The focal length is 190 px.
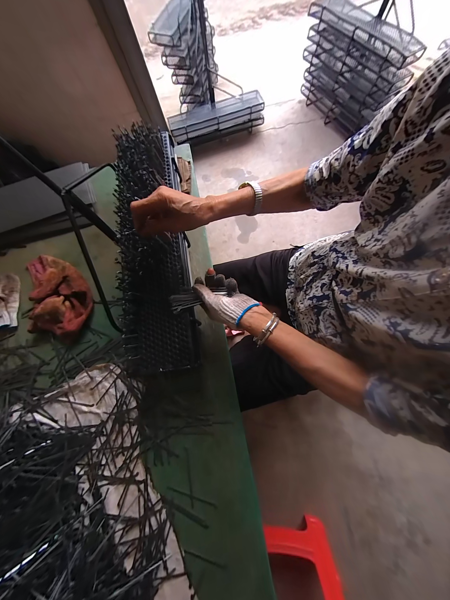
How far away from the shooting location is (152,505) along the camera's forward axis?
385mm

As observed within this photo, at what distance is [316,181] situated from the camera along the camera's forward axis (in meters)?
0.332

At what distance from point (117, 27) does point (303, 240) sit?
120.0cm

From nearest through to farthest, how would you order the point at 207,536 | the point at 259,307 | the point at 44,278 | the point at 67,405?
the point at 259,307 → the point at 207,536 → the point at 67,405 → the point at 44,278

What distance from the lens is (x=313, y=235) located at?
1.144 metres

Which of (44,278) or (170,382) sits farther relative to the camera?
(44,278)

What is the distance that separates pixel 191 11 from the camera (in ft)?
3.572

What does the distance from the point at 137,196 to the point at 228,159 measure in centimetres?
122.4

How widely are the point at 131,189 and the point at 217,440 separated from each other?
581 millimetres

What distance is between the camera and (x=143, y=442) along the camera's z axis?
420 mm

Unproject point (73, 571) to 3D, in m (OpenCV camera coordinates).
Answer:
(-0.253, 0.453, 0.316)

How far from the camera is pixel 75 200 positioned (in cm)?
32.4

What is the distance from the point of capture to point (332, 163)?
290 millimetres

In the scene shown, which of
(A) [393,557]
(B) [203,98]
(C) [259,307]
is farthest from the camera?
(B) [203,98]

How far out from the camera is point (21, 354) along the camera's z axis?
19.40 inches

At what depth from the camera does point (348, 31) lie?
3.474 ft

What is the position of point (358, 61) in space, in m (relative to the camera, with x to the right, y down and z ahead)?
(0.706, -1.267, 1.005)

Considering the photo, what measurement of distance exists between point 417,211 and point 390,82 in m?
1.464

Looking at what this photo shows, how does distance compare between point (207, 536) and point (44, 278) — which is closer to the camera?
point (207, 536)

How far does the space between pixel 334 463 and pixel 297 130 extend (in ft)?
6.661

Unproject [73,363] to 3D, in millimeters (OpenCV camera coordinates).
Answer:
(-384, 161, 480)

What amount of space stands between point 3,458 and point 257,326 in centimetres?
58.3
